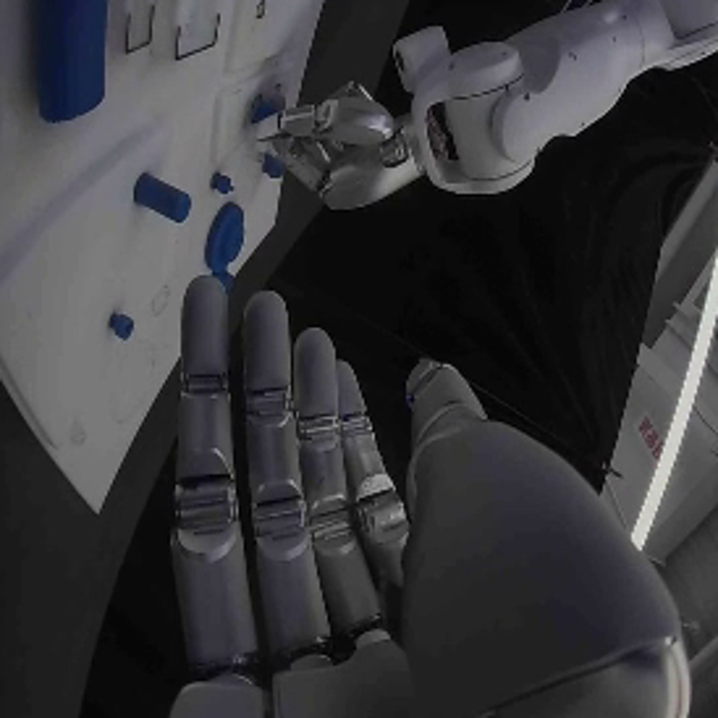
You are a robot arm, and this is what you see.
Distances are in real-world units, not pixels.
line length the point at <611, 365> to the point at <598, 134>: 0.657 m
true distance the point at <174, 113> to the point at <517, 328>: 1.024 m
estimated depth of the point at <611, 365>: 1.055 m
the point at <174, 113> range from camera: 0.212 m
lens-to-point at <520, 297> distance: 1.007 m
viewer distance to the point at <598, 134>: 0.892 m
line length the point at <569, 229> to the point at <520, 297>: 0.248 m
